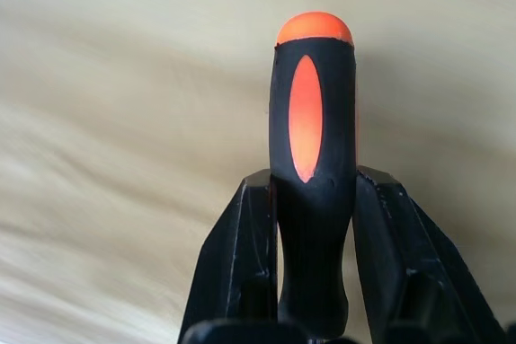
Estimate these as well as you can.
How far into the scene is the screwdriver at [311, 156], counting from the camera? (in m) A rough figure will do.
0.09 m
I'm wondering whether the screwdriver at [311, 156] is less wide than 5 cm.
Yes
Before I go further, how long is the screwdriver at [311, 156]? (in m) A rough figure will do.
0.09 m
